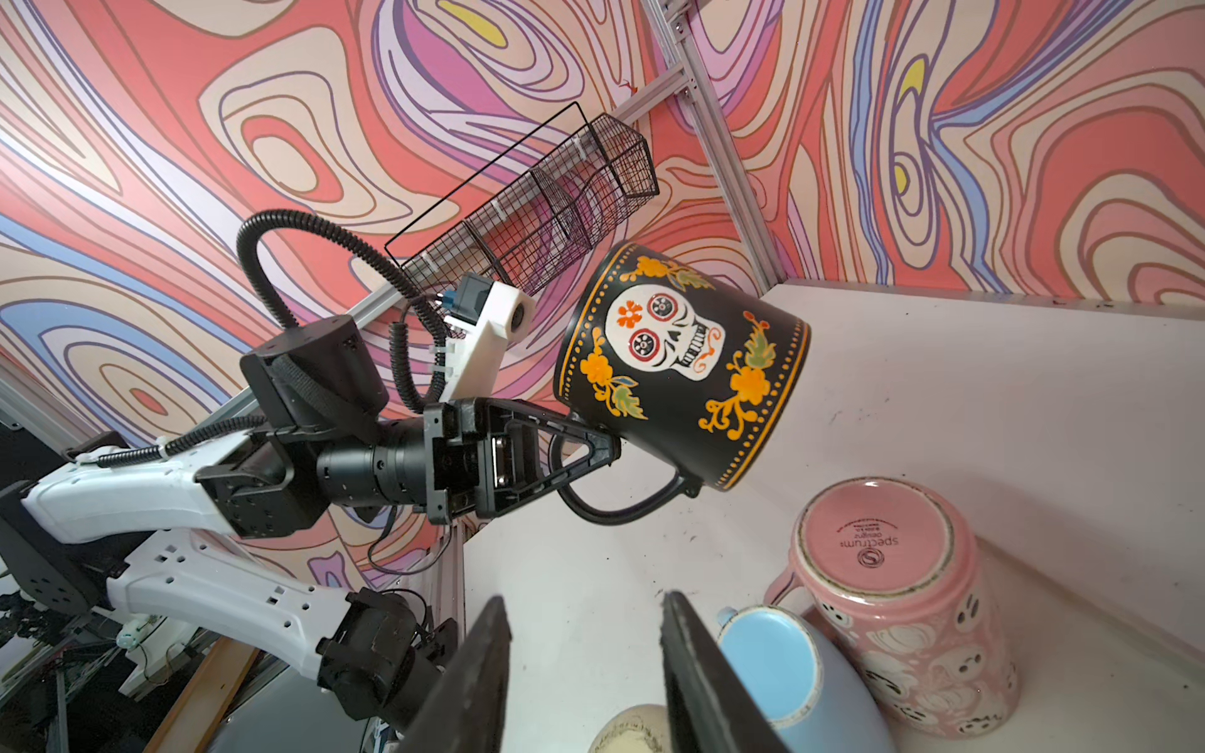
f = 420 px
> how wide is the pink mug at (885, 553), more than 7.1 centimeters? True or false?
true
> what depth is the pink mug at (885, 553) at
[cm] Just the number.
22.4
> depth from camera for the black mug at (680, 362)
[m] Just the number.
0.206
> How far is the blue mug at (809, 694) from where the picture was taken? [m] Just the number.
0.205
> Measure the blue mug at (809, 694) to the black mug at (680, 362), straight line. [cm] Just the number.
16.4
